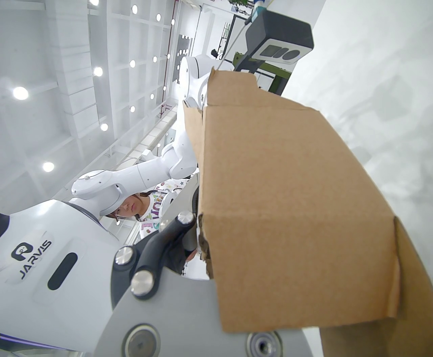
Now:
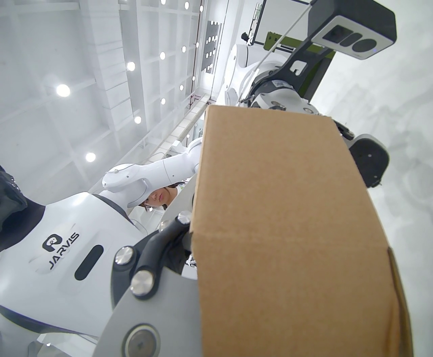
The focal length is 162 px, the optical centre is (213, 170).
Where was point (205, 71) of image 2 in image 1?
[176, 82]
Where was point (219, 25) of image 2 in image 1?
[190, 40]
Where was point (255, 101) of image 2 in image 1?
hidden
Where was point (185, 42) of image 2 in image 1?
[156, 52]
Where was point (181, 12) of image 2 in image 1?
[153, 23]
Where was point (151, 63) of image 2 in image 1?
[120, 70]
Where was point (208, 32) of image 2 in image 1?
[179, 45]
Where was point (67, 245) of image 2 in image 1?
[39, 253]
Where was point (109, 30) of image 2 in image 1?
[76, 34]
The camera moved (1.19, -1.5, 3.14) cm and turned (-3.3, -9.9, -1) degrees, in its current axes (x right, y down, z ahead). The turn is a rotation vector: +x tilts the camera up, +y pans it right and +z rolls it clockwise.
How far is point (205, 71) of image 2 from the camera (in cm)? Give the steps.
Same point in image 1: (176, 82)
Lens distortion: small
With the camera's turn undone = (176, 82) rotated by (3.3, 9.9, 1) degrees = (205, 71)
Parallax in x = 205 - 205 = 0 px, too small to triangulate
Depth ≈ 651.6 cm
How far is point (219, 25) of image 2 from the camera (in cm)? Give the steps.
Same point in image 1: (190, 40)
Lens distortion: too large to triangulate
Depth ≈ 561.4 cm
